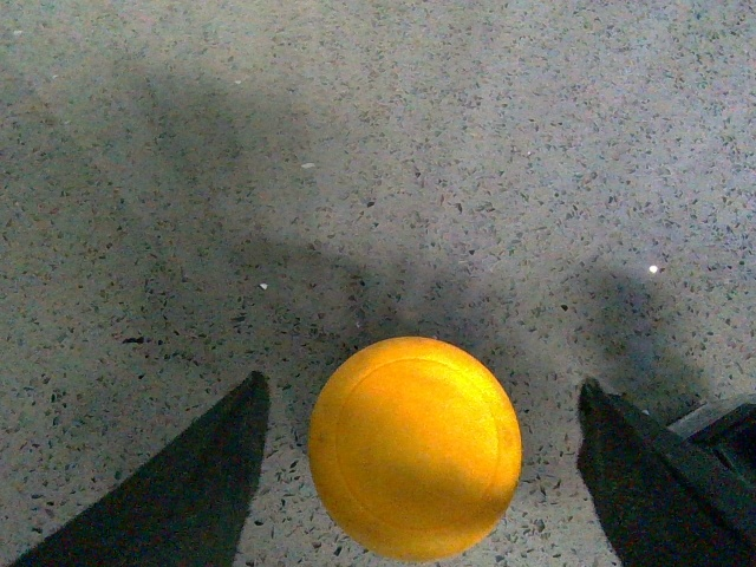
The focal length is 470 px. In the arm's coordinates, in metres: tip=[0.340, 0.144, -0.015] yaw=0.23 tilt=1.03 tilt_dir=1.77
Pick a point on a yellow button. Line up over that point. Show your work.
Yellow button: at (416, 448)
Spot straight below the gripper: (418, 389)
Error right in the picture ~ -0.003 m
Error up in the picture ~ -0.015 m
Picture right, in the arm's axes = (cos(yaw), sin(yaw)) = (cos(0.23), sin(0.23)) = (0.974, 0.228)
Picture up, in the arm's axes = (-sin(yaw), cos(yaw)) = (-0.228, 0.974)
Move = error right * picture right + error up * picture up = -0.003 * (0.974, 0.228) + (-0.015) * (-0.228, 0.974) = (0.000, -0.015) m
Goal = tip + move = (0.340, 0.144) + (0.000, -0.015) = (0.340, 0.129) m
Distance to move = sqrt(0.000**2 + (-0.015)**2) = 0.015 m
Lined up already (within 0.02 m)? 0.015 < 0.02, so yes
